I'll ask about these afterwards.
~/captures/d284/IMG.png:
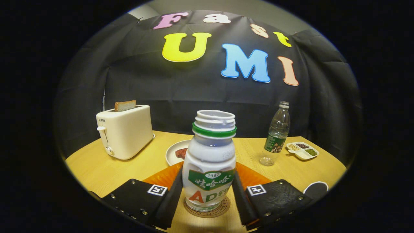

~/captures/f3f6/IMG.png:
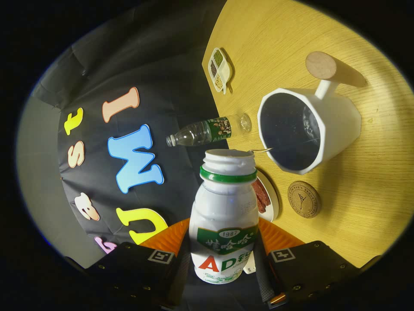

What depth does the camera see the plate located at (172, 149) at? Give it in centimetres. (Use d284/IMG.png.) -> 32.3 centimetres
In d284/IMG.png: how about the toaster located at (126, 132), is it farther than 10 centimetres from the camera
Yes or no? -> yes
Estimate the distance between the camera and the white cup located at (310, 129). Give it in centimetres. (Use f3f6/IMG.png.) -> 13.8 centimetres
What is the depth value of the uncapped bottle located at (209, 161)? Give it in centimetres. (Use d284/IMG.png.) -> 8.8 centimetres
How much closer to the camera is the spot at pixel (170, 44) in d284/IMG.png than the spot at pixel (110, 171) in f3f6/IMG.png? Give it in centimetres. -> 19.6 centimetres
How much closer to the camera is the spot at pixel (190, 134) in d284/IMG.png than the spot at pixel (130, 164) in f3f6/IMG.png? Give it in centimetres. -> 12.0 centimetres
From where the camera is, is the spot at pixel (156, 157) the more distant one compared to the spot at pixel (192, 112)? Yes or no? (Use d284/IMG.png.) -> no
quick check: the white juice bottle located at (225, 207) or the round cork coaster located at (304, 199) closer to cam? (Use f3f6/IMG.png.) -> the white juice bottle
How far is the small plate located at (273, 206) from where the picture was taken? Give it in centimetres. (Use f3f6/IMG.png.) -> 28.6 centimetres
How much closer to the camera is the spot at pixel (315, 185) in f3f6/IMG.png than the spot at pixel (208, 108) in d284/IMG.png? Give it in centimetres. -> 36.9 centimetres
